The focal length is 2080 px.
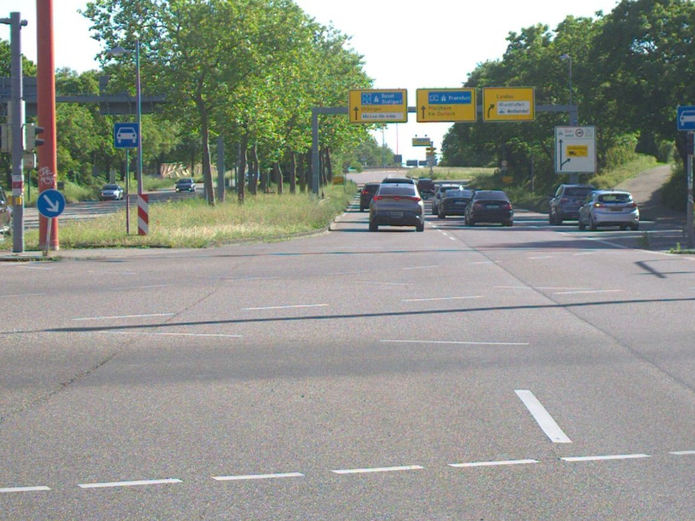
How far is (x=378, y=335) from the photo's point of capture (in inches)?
831

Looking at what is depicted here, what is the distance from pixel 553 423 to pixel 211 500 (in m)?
3.75

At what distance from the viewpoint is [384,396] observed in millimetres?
15207

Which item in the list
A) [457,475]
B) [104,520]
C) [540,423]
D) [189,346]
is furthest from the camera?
[189,346]

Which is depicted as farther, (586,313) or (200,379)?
(586,313)

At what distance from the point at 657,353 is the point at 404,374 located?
3.31m

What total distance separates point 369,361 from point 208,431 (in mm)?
5171

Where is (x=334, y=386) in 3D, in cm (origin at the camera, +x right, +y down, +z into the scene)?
(-10, 96, 1598)

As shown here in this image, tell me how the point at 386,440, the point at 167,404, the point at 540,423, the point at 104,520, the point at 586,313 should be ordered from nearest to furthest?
the point at 104,520 < the point at 386,440 < the point at 540,423 < the point at 167,404 < the point at 586,313

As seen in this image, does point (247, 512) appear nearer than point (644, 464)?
Yes

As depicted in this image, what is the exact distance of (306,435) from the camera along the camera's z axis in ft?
42.5

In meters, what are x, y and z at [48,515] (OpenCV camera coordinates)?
(-1.43, 1.21, 9.96)

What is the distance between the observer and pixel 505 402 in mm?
14836

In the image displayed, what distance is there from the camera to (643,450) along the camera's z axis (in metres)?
12.4

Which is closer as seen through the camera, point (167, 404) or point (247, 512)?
point (247, 512)

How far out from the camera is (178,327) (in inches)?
873

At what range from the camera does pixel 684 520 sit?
9.96 metres

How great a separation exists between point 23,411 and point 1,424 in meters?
0.78

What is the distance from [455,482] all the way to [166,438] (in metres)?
2.51

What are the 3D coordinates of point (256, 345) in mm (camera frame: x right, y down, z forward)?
(-865, 802, 19803)

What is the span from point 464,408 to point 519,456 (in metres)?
2.52

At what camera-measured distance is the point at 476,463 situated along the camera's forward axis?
38.8 feet

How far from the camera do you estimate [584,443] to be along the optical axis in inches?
498
